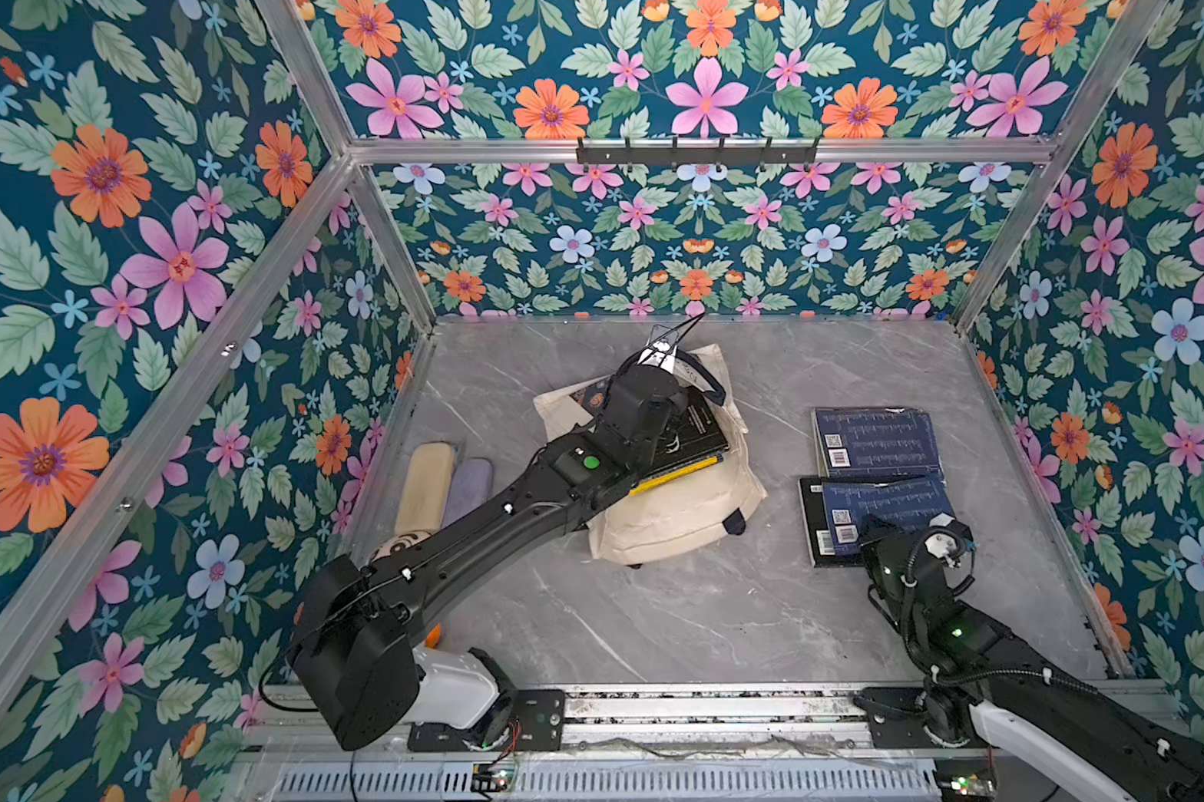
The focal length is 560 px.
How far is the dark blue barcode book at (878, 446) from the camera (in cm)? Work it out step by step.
Opposite edges: (815, 446), (940, 446)
Real size ≈ 21.9 cm
Size in the image = 940 - 815 = 125 px
Depth = focal length · real size / size in the image = 560 · 21.9 / 125 = 98.1 cm
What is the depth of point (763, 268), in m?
1.16
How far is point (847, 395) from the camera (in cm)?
110.3
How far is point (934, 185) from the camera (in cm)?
102.2
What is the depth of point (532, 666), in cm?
80.1
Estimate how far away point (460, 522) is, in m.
0.49
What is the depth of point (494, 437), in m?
1.05
